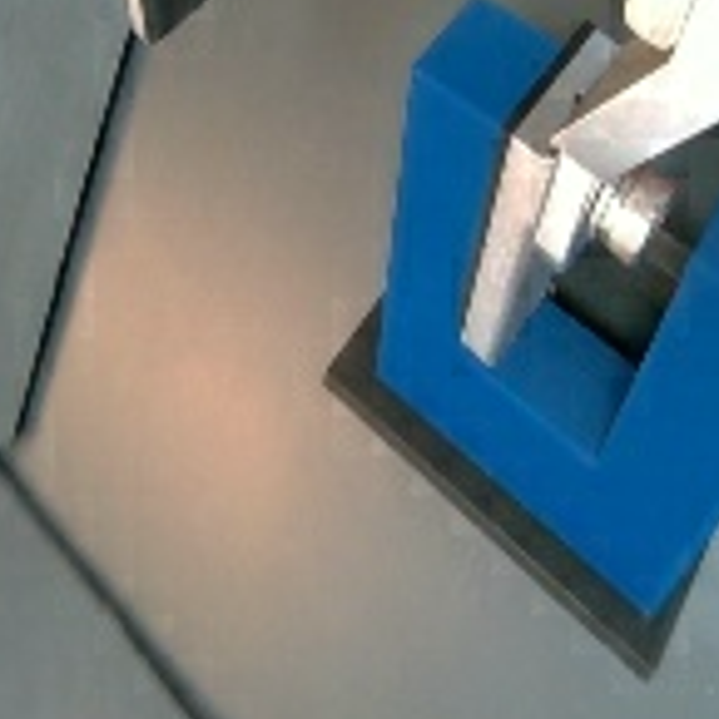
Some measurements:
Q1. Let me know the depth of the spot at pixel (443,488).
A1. The distance between the lens and the spot at pixel (443,488) is 25.5 cm.

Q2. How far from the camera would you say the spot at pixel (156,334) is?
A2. Seen from the camera, the spot at pixel (156,334) lies at a depth of 34.2 cm.

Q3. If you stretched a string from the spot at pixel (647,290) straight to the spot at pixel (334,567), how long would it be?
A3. A string stretched from the spot at pixel (647,290) to the spot at pixel (334,567) would measure 14.2 cm.

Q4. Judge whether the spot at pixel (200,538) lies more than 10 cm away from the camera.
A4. yes

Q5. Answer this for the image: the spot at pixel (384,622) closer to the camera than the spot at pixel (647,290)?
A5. no

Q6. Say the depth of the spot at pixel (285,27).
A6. Measured from the camera, the spot at pixel (285,27) is 30.3 cm away.

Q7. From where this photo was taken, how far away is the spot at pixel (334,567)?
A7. In this image, the depth of the spot at pixel (334,567) is roughly 31.5 cm.

